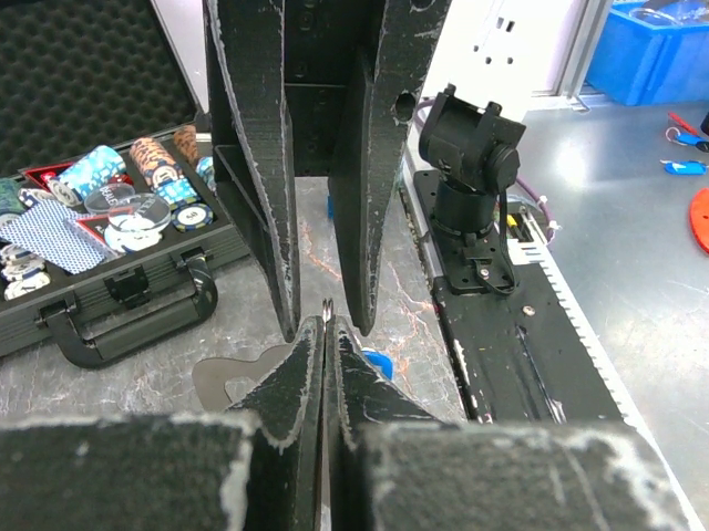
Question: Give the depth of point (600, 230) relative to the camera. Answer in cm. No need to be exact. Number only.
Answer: 54

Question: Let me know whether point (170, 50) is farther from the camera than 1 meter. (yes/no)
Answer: no

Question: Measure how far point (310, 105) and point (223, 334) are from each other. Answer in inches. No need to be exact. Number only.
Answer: 12

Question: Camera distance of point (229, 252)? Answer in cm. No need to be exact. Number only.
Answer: 47

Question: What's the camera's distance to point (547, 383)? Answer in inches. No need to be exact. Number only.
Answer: 16

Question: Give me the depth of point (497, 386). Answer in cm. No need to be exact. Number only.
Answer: 40

